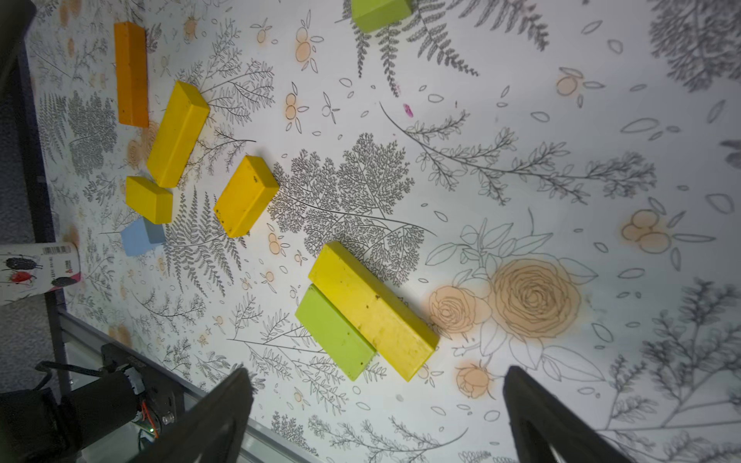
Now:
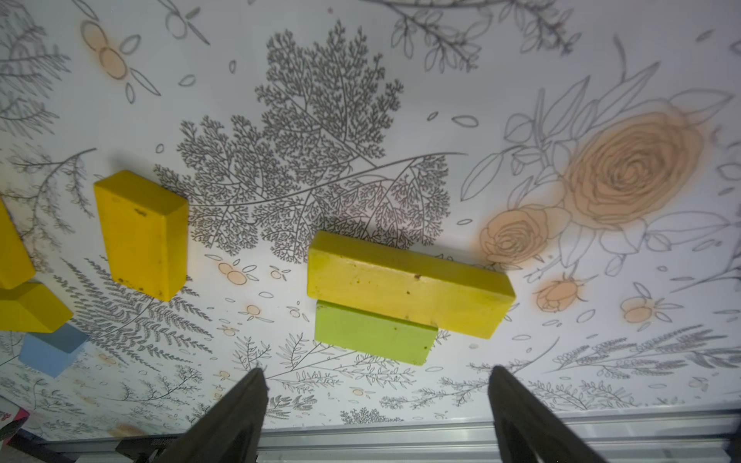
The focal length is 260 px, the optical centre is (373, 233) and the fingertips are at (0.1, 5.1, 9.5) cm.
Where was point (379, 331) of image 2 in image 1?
[337, 329]
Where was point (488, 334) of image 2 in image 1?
[408, 376]
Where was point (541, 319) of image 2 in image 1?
[456, 398]
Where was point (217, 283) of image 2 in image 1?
[261, 245]
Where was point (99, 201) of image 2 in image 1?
[240, 164]
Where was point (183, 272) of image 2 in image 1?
[248, 227]
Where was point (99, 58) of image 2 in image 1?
[286, 108]
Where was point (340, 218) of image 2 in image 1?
[352, 239]
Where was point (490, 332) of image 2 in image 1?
[410, 374]
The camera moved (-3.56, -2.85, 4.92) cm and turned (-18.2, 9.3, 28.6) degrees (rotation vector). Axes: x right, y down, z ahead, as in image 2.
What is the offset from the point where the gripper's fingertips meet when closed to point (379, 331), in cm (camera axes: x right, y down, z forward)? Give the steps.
Match in image 1: (337, 329)
Lens distortion: small
Corrected for the turn = (337, 329) rotated by (18.2, -9.3, -28.6) degrees = (327, 262)
Parallax in y = 262 - 331 = -69 px
Pixels from centre = 262 - 233 = 29 px
Depth = (focal length * move down - pixels from centre * move ahead) / parallax = (260 * (-2.85) - 29 * 4.92) / (-69) = (-741 - 142.68) / (-69) = -883.68 / (-69) = 12.8 cm
Right of the camera ~ 0.3 cm
Down from the camera ~ 4.5 cm
From the fingertips = (right, down, depth) - fingertips = (0.3, 4.5, 12.8) - (0.1, 5.1, 9.5) = (0.2, -0.6, 3.3) cm
Would closing now pinch that exact spot? no
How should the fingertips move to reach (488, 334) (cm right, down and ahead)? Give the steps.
Match in image 1: (408, 376)
Lens distortion: small
Corrected for the turn = (408, 376) rotated by (18.2, -9.3, -28.6) degrees = (403, 263)
Parallax in x = 403 - 488 = -85 px
Pixels from centre = 403 - 373 = 30 px
Depth = (focal length * move right - pixels from centre * move ahead) / parallax = (260 * (-3.56) - 30 * 4.92) / (-85) = (-925.6 - 147.6) / (-85) = -1073.2 / (-85) = 12.6 cm
Right of the camera ~ 5.6 cm
Down from the camera ~ 4.6 cm
From the fingertips = (right, down, depth) - fingertips = (5.6, 4.6, 12.6) - (0.1, 5.1, 9.5) = (5.5, -0.5, 3.1) cm
Would closing now pinch that exact spot? no
